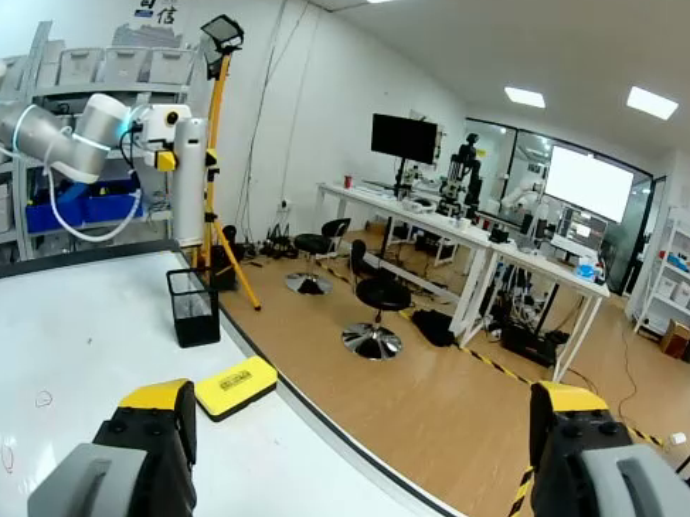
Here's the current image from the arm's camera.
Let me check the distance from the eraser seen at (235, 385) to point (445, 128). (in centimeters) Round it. Looks like 552 centimeters.
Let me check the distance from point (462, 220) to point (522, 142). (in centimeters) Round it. Looks like 420 centimeters.
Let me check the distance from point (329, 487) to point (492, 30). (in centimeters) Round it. Looks like 344 centimeters.
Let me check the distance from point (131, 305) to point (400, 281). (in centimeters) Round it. Looks like 254 centimeters.
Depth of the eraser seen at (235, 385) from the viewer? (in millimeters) The camera is 329 millimeters from the eraser seen at (235, 385).
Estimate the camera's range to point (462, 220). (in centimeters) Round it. Close to 198 centimeters.
